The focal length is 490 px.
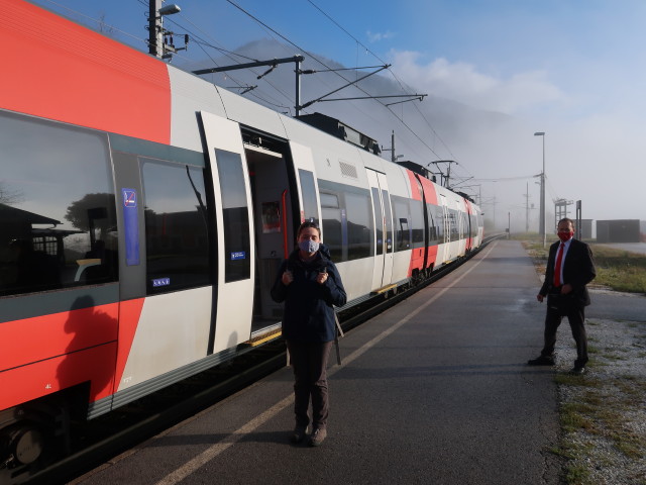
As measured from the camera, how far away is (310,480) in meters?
3.46

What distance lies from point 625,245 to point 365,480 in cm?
6493

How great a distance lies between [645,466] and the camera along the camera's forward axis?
3.58m

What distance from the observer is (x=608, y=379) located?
5.61 metres

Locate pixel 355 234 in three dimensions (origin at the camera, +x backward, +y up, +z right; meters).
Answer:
(-8.91, 0.14, 0.60)

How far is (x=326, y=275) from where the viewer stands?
12.9 feet

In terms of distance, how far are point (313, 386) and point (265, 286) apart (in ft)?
10.5

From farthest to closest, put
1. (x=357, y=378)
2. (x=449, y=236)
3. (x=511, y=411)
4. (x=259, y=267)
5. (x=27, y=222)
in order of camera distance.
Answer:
(x=449, y=236) > (x=259, y=267) > (x=357, y=378) > (x=511, y=411) > (x=27, y=222)

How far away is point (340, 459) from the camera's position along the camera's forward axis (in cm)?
377

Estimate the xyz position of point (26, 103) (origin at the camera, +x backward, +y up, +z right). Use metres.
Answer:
(-3.11, 0.88, -1.89)

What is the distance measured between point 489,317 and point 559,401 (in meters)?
4.78

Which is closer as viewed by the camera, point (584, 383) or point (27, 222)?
point (27, 222)

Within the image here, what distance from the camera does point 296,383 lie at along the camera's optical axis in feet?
13.7

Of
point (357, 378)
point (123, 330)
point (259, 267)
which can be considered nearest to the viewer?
point (123, 330)

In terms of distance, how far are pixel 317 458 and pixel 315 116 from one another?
8.27m

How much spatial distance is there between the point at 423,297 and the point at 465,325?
381 cm

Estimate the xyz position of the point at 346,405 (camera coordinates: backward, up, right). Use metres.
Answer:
(-4.91, -1.64, 0.24)

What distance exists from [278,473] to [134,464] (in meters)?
1.09

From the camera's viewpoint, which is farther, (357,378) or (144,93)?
(357,378)

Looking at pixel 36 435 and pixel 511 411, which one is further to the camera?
pixel 511 411

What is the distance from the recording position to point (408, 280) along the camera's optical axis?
1277 centimetres

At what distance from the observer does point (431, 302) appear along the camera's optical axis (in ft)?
38.3

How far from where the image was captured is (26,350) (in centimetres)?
301
